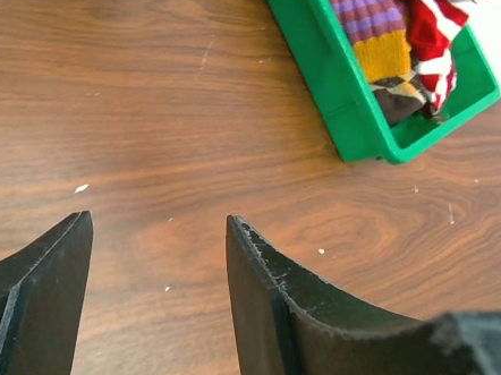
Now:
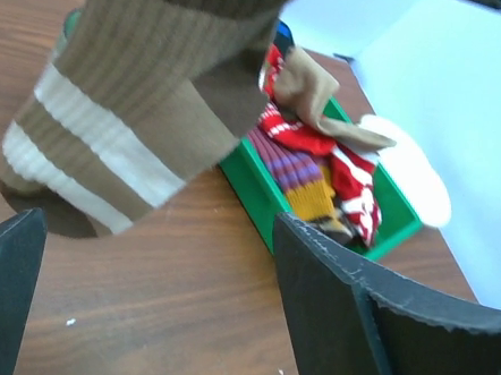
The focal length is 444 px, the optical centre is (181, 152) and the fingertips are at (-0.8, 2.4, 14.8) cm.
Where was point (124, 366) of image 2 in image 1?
[145, 241]
